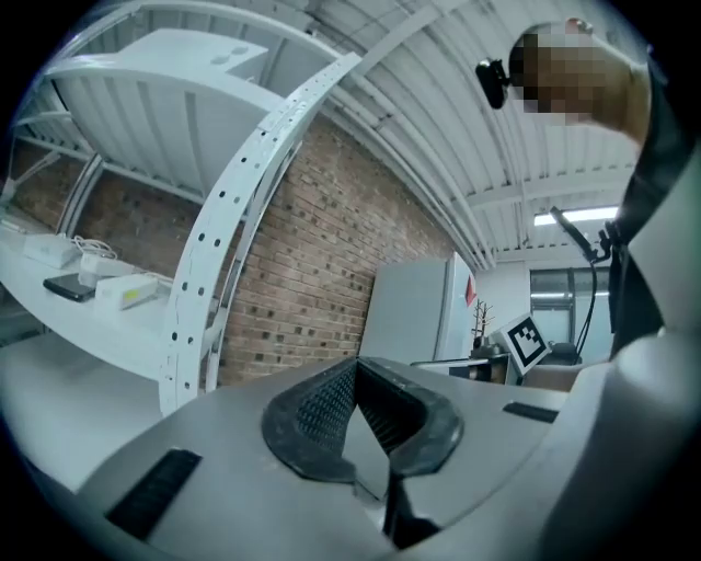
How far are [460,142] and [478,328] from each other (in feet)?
10.336

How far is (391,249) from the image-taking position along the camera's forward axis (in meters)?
1.424

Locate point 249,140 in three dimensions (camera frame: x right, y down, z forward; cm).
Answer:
(-15.2, -19.8, 17.0)

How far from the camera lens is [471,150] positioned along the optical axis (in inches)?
50.00

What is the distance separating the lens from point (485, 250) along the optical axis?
2341 millimetres

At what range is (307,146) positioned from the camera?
3.071 ft

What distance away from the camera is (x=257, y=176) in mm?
186

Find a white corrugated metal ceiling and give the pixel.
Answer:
(439, 121)

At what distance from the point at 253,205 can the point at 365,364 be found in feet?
2.041

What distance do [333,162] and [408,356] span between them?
4.490 feet

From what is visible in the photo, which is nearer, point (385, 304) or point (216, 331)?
point (216, 331)

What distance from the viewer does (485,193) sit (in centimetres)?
169.2

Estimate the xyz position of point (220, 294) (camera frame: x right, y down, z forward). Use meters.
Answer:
(-0.644, 0.072, 0.662)

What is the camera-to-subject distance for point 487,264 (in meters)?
2.814

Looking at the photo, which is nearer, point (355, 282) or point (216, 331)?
point (216, 331)

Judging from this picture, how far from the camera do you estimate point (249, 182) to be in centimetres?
18.0

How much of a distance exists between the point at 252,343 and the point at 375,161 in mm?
1715

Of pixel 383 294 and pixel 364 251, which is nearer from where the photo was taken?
pixel 383 294
